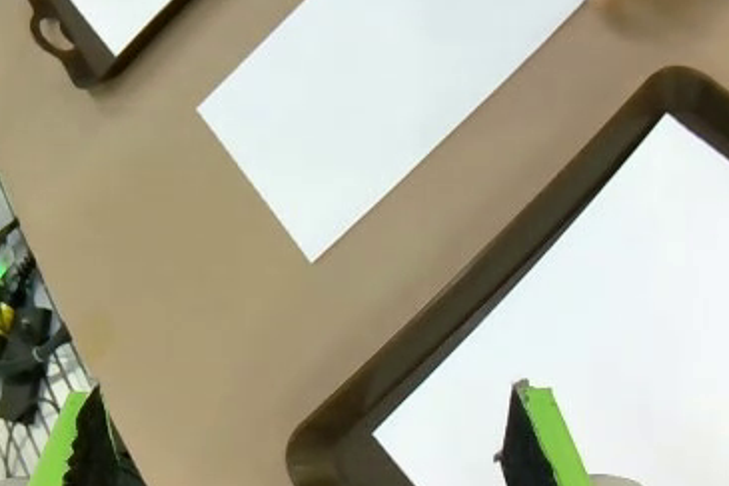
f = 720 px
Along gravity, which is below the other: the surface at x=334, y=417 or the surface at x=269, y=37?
The surface at x=269, y=37 is lower.

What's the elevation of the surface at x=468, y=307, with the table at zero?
It's 1.5 centimetres up.

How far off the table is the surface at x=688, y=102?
Its height is 1.7 centimetres.

